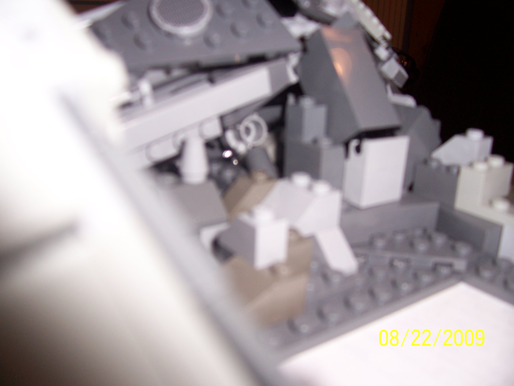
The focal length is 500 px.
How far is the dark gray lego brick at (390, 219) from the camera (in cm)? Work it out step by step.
Endpoints: (341, 226), (439, 208)
True span ~ 2.9 cm
Apparent span = sqrt((439 - 341)**2 + (226 - 208)**2) = 100 px
Depth = focal length * true span / apparent span = 500 * 2.9 / 100 = 14.5 cm
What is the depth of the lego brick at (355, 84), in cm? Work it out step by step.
Endpoints: (321, 28), (363, 132)
True span ~ 3.2 cm
Apparent span = sqrt((363 - 321)**2 + (132 - 28)**2) = 112 px
Depth = focal length * true span / apparent span = 500 * 3.2 / 112 = 14.3 cm
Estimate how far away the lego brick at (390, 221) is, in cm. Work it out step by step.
Endpoints: (340, 227), (438, 208)
True span ~ 2.9 cm
Apparent span = sqrt((438 - 340)**2 + (227 - 208)**2) = 100 px
Depth = focal length * true span / apparent span = 500 * 2.9 / 100 = 14.5 cm
